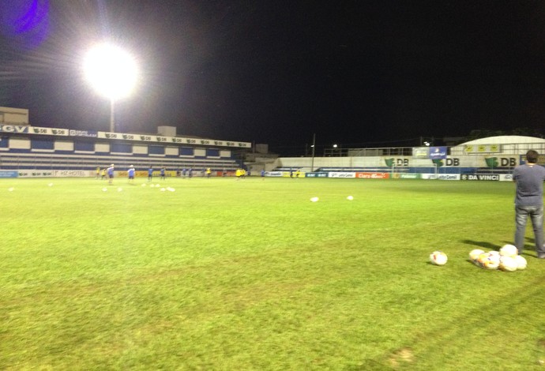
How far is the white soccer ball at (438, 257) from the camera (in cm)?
602.3
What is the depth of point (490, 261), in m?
5.918
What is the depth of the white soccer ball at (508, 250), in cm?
610.2
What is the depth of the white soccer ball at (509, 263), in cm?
582.0
